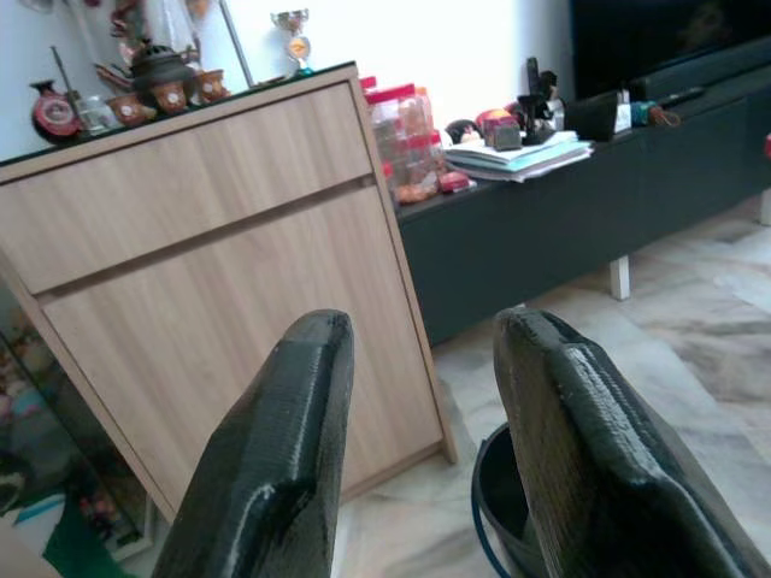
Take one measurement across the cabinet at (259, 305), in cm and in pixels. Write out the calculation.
True size ~ 60.9 cm
Endpoints: (60, 363), (408, 263)
Apparent size = sqrt((408 - 60)**2 + (363 - 263)**2) = 362 px
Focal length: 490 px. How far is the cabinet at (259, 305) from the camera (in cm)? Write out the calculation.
Depth = focal length * true size / apparent size = 490 * 60.9 / 362 = 82.4 cm
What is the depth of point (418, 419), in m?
1.094
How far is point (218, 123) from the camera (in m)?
0.754
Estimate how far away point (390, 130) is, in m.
1.113
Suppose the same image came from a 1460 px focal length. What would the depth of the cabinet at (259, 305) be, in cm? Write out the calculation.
Depth = focal length * true size / apparent size = 1460 * 60.9 / 362 = 245.6 cm
